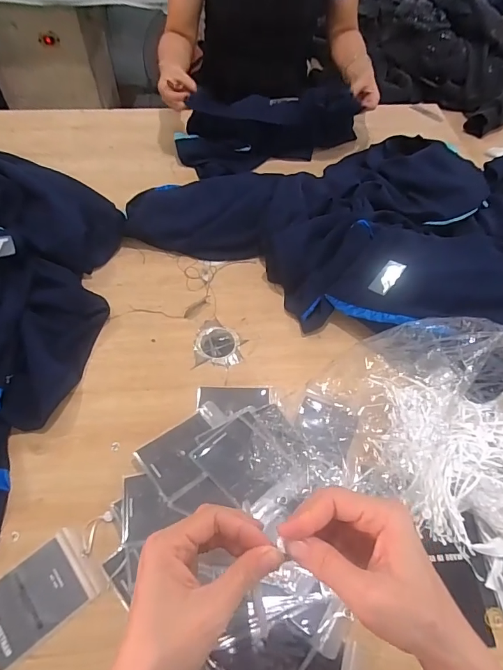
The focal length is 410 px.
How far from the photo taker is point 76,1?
1356 mm

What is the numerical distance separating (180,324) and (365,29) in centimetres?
105.6

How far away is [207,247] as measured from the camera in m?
0.743

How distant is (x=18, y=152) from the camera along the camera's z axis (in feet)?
2.761

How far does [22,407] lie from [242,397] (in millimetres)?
294

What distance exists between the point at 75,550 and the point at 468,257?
661 mm

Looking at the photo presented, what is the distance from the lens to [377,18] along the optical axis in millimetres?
1120

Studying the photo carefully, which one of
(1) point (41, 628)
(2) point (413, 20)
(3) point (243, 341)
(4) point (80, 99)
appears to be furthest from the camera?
(4) point (80, 99)

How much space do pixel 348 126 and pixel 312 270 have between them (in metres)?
0.444

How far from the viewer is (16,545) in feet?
1.593

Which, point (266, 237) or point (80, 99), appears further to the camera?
point (80, 99)

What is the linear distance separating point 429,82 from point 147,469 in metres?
1.143

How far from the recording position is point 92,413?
57.8 cm

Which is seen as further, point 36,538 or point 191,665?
point 36,538

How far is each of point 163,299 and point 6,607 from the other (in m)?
0.443

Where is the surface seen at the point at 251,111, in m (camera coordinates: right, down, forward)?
(0.001, -0.463, 0.858)

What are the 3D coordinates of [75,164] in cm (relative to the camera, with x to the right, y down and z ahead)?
(-36.1, -34.8, 84.8)

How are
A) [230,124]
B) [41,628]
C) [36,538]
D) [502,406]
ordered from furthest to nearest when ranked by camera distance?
[230,124], [502,406], [36,538], [41,628]

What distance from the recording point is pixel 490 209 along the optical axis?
70.9 cm

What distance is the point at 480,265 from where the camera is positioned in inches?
24.39

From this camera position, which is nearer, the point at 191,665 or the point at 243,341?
the point at 191,665

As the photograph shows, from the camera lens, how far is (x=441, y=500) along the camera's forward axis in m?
0.493

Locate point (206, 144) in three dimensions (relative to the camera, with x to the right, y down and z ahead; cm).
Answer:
(-9.5, -40.3, 87.6)
